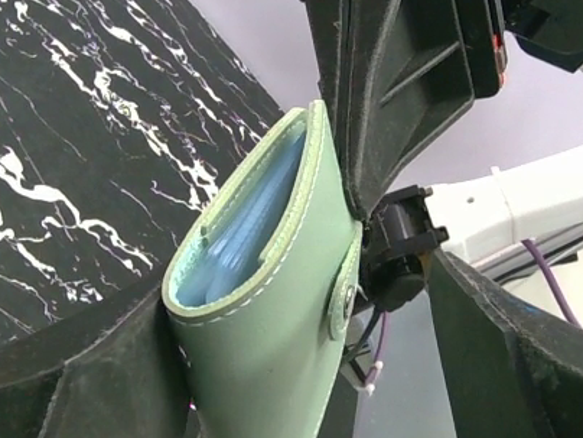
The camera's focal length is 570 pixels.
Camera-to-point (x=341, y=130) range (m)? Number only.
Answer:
0.169
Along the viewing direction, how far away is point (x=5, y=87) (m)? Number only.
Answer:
0.388
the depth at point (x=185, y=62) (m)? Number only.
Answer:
0.595
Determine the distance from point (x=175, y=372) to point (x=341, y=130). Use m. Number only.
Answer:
0.089
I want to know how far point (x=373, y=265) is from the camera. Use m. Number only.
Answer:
0.475
